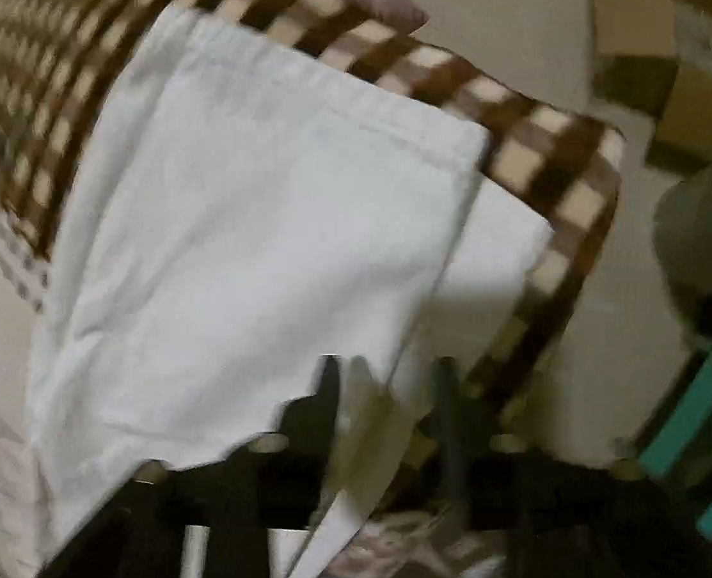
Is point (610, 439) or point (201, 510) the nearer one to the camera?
point (201, 510)

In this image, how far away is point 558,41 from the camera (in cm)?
42.2

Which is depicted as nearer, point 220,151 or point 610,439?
point 220,151

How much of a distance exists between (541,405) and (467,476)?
470mm

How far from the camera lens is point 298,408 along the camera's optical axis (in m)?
0.09

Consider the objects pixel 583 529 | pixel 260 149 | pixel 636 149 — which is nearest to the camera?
pixel 583 529

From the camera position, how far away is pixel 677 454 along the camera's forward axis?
398 millimetres

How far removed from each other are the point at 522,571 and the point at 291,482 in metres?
0.05

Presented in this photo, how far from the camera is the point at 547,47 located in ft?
1.40

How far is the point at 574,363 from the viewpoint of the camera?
0.46 m

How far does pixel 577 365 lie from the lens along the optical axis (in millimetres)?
454

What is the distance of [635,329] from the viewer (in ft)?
1.40

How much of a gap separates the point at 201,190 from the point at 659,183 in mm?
543

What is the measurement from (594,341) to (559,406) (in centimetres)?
9.7

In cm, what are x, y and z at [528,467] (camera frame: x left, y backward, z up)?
(-3.2, -6.6, -3.5)

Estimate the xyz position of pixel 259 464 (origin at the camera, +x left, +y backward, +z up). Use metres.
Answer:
(0.020, -0.075, -0.036)

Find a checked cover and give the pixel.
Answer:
(550, 166)

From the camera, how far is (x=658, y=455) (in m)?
0.41
